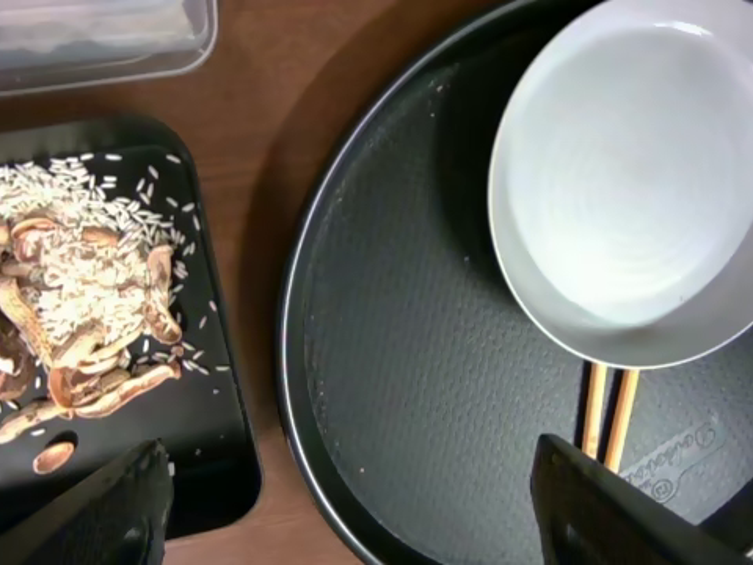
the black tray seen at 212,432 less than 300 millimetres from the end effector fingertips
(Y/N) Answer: Y.
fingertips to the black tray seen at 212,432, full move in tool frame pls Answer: 75 millimetres left, 115 millimetres down, 135 millimetres forward.
